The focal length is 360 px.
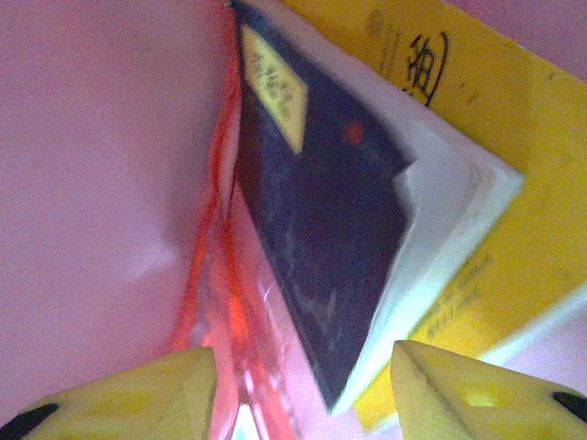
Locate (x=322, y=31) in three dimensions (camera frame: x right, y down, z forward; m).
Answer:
(0.010, -0.072, 0.135)

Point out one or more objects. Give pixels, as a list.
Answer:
- flat yellow-covered book (514, 137)

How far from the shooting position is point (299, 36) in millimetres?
135

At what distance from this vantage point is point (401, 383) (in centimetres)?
8.5

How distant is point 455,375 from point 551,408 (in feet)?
0.053

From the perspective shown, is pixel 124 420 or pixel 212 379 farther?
pixel 212 379

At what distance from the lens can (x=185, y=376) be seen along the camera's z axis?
0.242ft

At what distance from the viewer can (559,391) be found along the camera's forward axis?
63mm

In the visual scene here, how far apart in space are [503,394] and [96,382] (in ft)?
0.265

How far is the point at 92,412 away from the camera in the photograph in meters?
0.064

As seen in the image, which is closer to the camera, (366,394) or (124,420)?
(124,420)

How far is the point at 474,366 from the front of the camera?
74 millimetres

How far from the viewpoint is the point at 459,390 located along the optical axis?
69 mm

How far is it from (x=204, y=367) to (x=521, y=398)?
0.215ft

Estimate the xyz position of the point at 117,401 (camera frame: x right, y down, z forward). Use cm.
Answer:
(-3.6, 3.7, 7.1)

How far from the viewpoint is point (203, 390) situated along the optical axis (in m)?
0.083

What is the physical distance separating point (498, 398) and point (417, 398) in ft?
0.050

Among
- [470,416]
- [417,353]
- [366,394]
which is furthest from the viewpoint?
[366,394]
